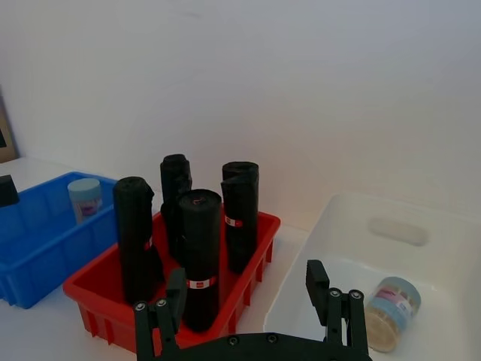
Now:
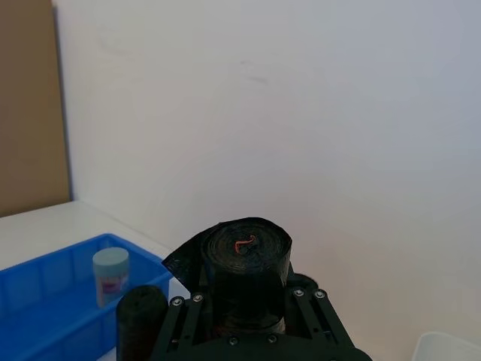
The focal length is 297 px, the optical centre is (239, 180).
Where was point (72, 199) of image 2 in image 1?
[18, 156]
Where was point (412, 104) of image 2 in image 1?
[314, 23]
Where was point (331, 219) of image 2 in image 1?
[265, 127]
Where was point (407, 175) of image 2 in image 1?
[315, 81]
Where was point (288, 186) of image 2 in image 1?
[229, 106]
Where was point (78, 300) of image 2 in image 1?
[59, 229]
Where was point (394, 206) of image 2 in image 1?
[309, 107]
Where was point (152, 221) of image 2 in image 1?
[110, 161]
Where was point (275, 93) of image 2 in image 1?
[208, 24]
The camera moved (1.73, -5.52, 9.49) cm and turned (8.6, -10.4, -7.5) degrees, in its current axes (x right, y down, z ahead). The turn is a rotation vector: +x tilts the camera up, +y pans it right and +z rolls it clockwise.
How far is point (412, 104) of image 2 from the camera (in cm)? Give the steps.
Match in image 1: (314, 23)
Lens distortion: small
Corrected for the turn = (314, 23) rotated by (-8.6, 10.4, 7.5) degrees = (385, 82)
Parallax in x = 385 - 412 = -27 px
Pixels from centre = 385 - 239 = 146 px
Depth = (focal length * move right - pixels from centre * move ahead) / parallax = (297 * 1.73 - 146 * 9.49) / (-27) = (513.81 - 1385.54) / (-27) = -871.73 / (-27) = 32.3 cm
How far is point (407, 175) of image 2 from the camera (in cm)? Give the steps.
Match in image 1: (315, 81)
Lens distortion: small
Corrected for the turn = (315, 81) rotated by (-8.6, 10.4, 7.5) degrees = (382, 138)
Parallax in y = 138 - 175 = -37 px
Pixels from centre = 138 - 180 = -42 px
Depth = (focal length * move down - pixels from centre * move ahead) / parallax = (297 * (-5.52) - (-42) * 9.49) / (-37) = (-1639.44 - (-398.58)) / (-37) = -1240.86 / (-37) = 33.5 cm
